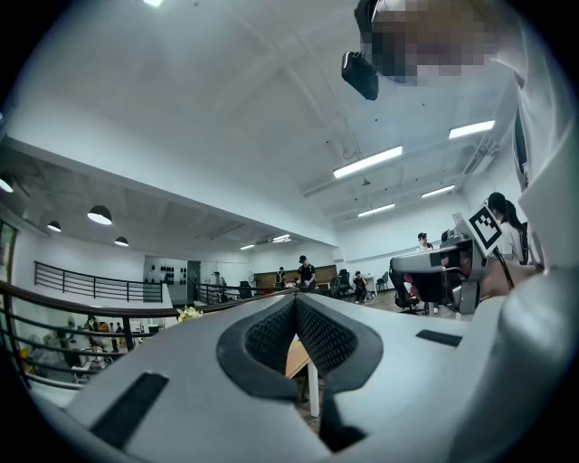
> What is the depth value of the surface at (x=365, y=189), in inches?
Around 159.4in.
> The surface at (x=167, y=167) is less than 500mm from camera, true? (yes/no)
No.
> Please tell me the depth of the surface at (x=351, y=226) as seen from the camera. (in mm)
Around 5781mm.
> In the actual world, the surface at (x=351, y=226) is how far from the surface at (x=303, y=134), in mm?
Around 4579mm.
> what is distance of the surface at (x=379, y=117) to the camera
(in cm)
Around 188.9cm.
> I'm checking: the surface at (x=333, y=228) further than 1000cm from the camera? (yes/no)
No.
